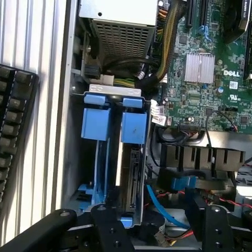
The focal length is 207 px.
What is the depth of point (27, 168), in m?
0.335
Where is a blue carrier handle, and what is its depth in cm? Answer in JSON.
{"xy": [134, 127], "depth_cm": 18.0}
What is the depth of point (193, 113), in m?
0.324
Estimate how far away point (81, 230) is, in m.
0.092
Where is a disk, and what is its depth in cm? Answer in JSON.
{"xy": [130, 181], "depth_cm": 18.7}
